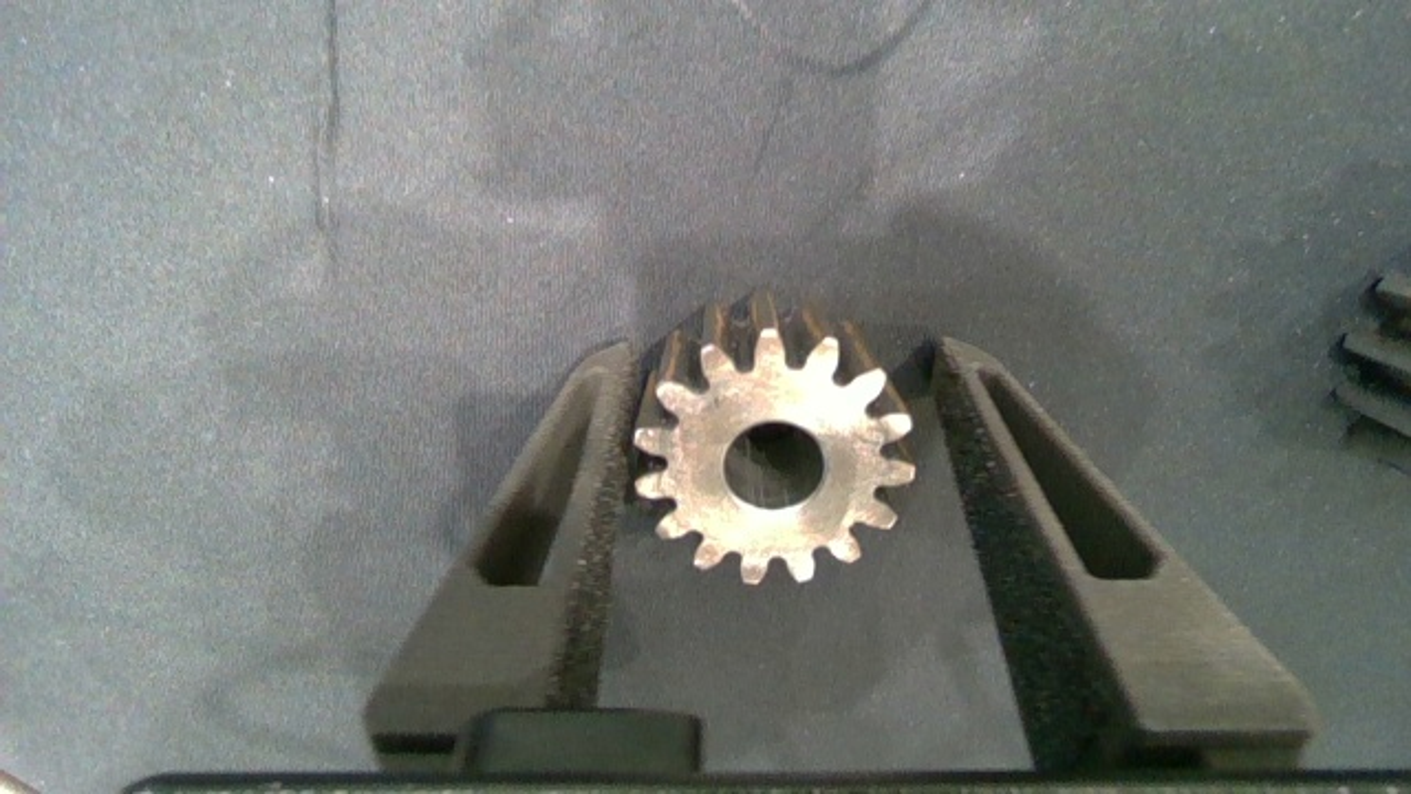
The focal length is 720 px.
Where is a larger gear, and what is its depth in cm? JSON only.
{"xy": [728, 431], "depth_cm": 10.1}
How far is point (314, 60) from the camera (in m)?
0.107
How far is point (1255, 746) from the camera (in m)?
0.062
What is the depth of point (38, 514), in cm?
13.8
